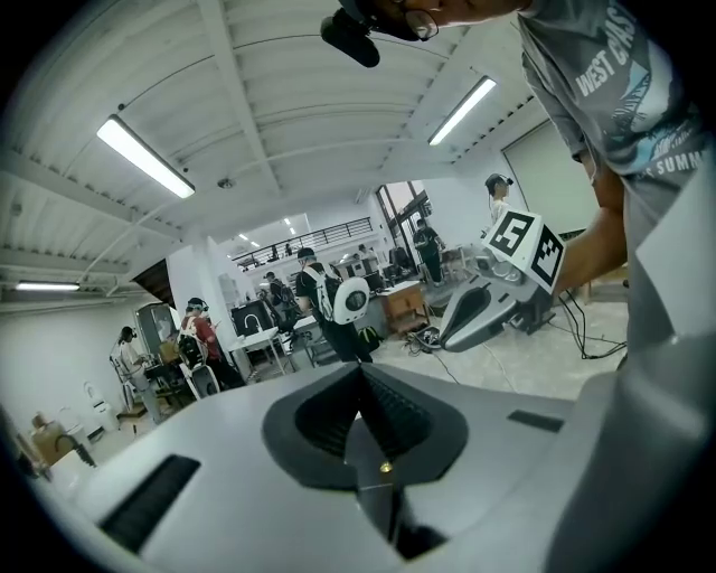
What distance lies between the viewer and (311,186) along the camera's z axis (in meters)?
2.495

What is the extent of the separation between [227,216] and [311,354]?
103.32 inches

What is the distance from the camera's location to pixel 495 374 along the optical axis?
3.686 feet

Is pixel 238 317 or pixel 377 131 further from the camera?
pixel 238 317

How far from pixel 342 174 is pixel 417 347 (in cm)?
297.4

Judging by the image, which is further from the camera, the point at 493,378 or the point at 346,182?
the point at 346,182

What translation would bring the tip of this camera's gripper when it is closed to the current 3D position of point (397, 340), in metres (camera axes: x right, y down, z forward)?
(0.627, 0.844, 2.392)

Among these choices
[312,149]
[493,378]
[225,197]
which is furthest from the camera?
[225,197]

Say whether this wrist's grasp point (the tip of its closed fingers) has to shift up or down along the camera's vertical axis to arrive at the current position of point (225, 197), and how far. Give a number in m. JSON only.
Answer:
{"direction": "up", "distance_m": 1.307}

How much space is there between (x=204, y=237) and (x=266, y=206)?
4.008 ft

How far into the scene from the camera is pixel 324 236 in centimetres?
495.1

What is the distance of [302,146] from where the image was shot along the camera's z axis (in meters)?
1.685

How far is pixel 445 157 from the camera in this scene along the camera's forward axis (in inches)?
110.20

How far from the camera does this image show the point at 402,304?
2517 mm

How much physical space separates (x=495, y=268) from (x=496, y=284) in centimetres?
2.2

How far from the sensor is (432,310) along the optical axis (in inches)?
114.96

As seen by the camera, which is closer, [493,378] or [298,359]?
[493,378]

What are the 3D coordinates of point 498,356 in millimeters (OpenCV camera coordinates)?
(1388, 720, 1288)

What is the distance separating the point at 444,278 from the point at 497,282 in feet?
15.142

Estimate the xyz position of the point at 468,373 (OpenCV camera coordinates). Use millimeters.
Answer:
(1052, 853, 1312)

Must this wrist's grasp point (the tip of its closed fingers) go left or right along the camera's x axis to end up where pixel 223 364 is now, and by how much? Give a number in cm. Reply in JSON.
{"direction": "left", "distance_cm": 162.2}

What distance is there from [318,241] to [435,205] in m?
3.550

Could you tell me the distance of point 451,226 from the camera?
398.7 centimetres

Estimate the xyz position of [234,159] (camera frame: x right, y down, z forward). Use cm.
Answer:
(-139.5, -141.3, 140.6)

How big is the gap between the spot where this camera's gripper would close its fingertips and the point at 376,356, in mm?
2417

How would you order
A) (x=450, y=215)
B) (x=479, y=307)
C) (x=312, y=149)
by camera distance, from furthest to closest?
(x=450, y=215) → (x=312, y=149) → (x=479, y=307)

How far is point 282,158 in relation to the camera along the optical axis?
1.770 m
